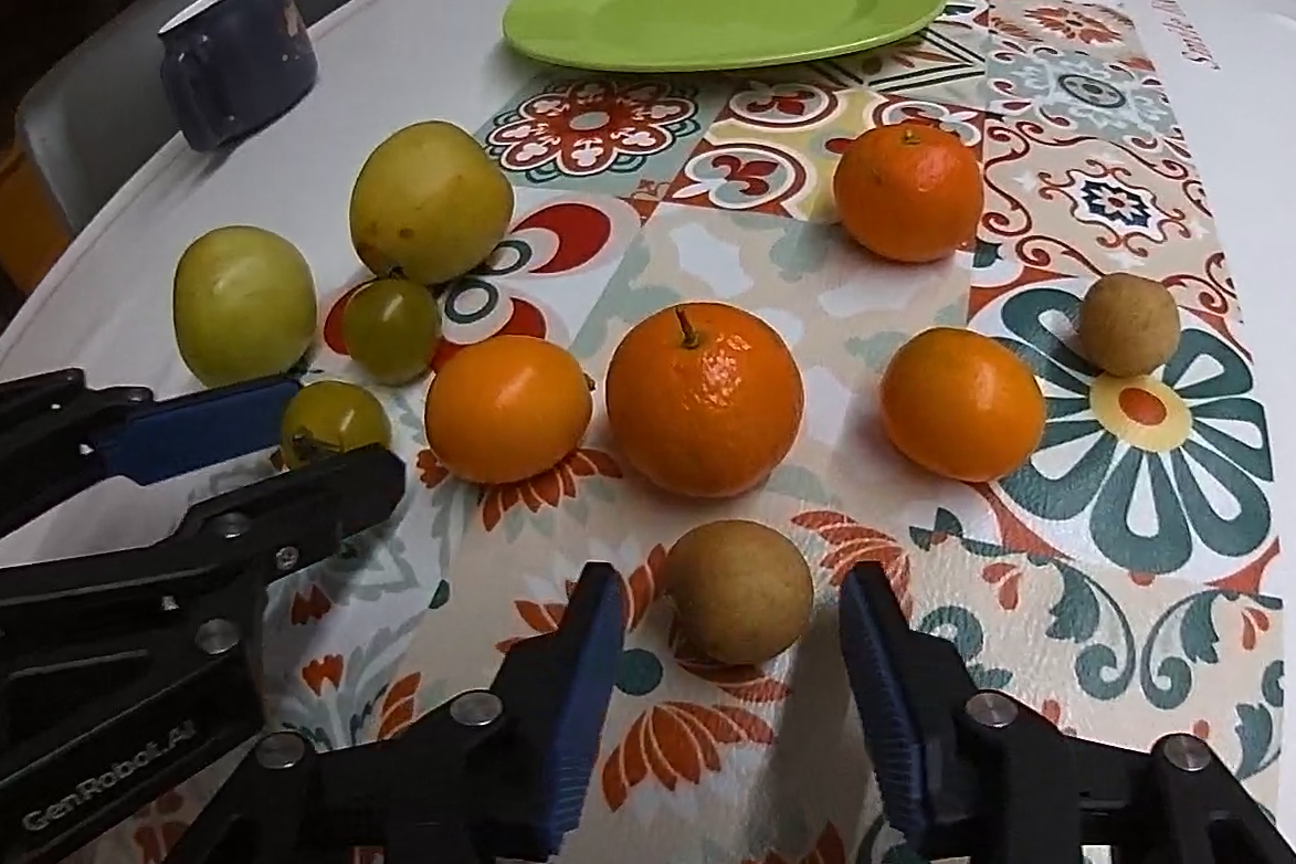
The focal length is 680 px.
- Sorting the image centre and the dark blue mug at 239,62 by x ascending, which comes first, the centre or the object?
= the object
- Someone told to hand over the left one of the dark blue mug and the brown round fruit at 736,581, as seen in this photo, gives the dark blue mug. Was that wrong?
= no
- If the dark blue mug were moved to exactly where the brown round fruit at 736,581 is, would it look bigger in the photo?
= yes
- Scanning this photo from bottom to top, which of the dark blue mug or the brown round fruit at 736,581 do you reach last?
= the dark blue mug
